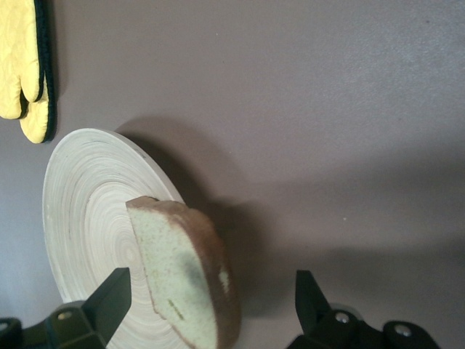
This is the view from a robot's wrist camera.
Q1. In a nearest-first ordering of the bread near (183, 252) and the yellow oven mitt near (26, 78) by distance from the camera, would placing the yellow oven mitt near (26, 78) first be correct or wrong?
A1. wrong

Q2. Pushing a blind up over this picture from the bottom, which disappears first: the yellow oven mitt near (26, 78) or the brown crust near (197, 225)?
A2. the brown crust

Q3. If this photo were rotated a quarter turn counterclockwise, would the brown crust near (197, 225) end up below or above the yellow oven mitt near (26, 78)?
A3. above

Q4. Suppose a gust pushed the brown crust near (197, 225) rightward in the camera's view. Would that bring it nearer to the yellow oven mitt near (26, 78) side to side?
A4. no

